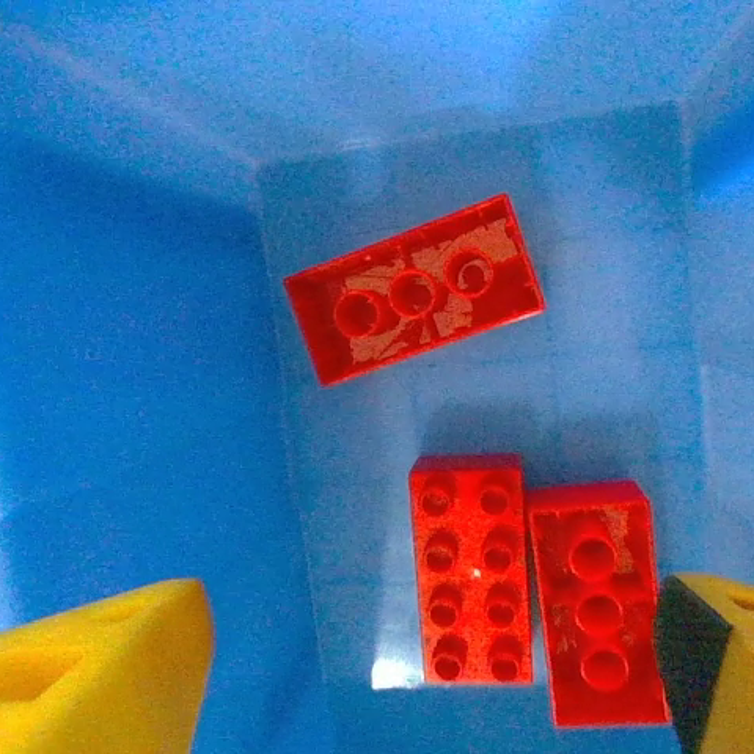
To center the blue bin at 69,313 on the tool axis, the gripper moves 6.7 centimeters left and 3.4 centimeters up.
